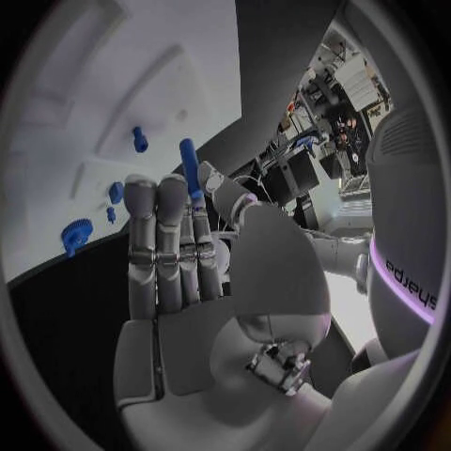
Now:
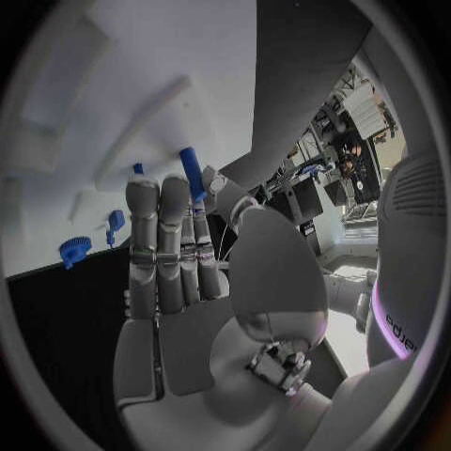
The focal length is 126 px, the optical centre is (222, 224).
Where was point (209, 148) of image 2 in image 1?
[201, 113]
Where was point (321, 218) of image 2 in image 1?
[318, 191]
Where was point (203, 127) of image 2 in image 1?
[195, 91]
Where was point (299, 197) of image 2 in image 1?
[294, 171]
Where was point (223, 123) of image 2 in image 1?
[213, 87]
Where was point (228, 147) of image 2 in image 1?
[219, 112]
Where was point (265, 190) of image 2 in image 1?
[260, 166]
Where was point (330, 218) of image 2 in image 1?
[326, 191]
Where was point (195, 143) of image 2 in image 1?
[189, 107]
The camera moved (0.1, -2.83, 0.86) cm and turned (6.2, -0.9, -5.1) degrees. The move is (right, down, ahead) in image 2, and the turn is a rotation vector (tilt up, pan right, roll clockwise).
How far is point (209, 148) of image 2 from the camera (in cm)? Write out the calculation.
Same point in image 1: (201, 113)
Lens distortion: too large to triangulate
Depth by eye ≈ 14.5 cm
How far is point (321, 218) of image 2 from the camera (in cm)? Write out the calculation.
Same point in image 1: (318, 191)
Lens distortion: too large to triangulate
Depth by eye ≈ 282.4 cm
